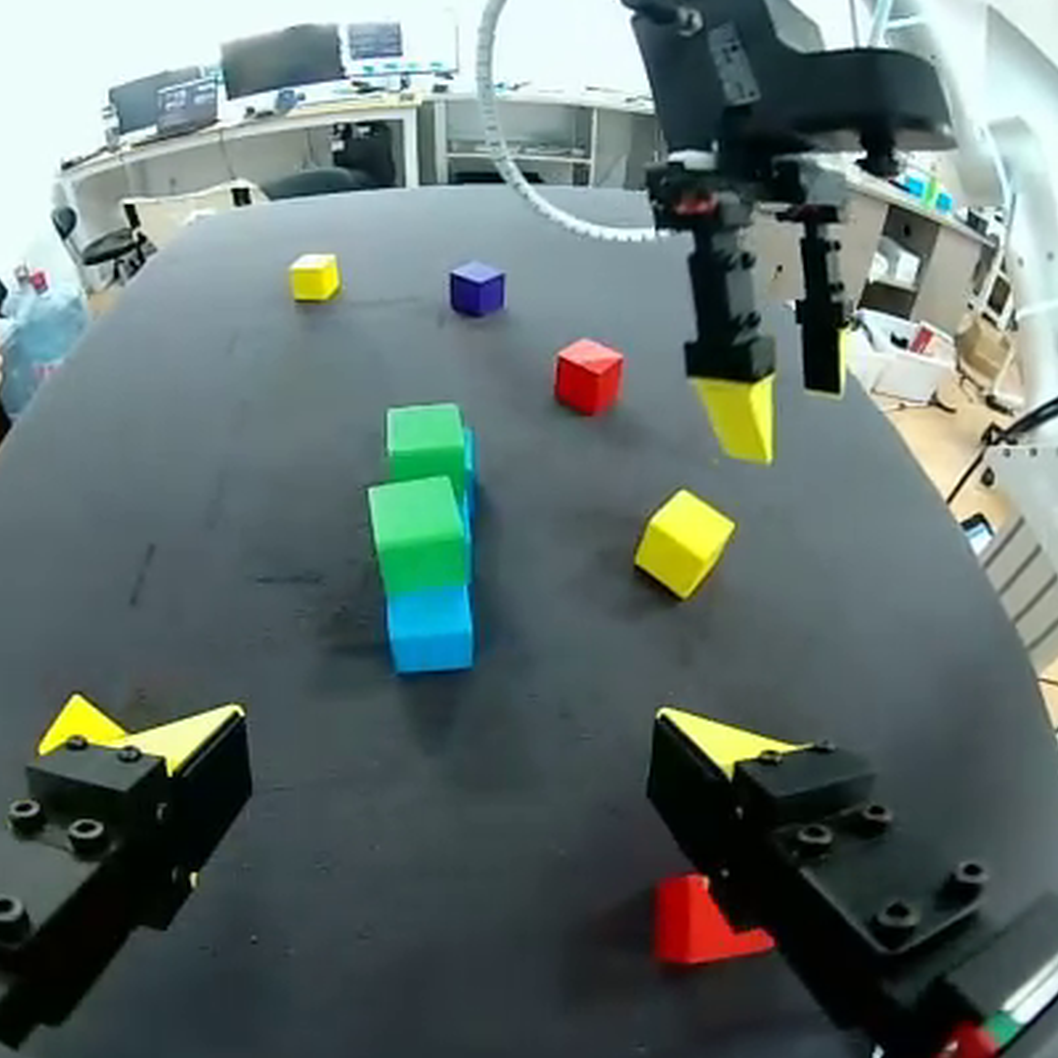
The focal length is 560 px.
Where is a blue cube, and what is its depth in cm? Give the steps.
Pixel: (430, 621)
Opposite edges: (391, 635), (470, 627)
Size in pixels = sqrt((470 - 391)^2 + (635 - 627)^2) = 79 px
True size ≈ 2.9 cm
Depth = focal length * true size / size in pixels = 560 * 2.9 / 79 = 20.6 cm
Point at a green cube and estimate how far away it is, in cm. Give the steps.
Pixel: (412, 515)
Opposite edges: (411, 480), (427, 587)
Size in pixels = sqrt((427 - 411)^2 + (587 - 480)^2) = 108 px
True size ≈ 4.0 cm
Depth = focal length * true size / size in pixels = 560 * 4.0 / 108 = 20.7 cm
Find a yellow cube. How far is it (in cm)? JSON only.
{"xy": [682, 542], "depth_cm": 22.2}
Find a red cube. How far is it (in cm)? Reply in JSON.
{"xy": [589, 369], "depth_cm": 30.7}
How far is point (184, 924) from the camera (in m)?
0.15
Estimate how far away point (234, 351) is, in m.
0.39
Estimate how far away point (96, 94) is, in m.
1.93
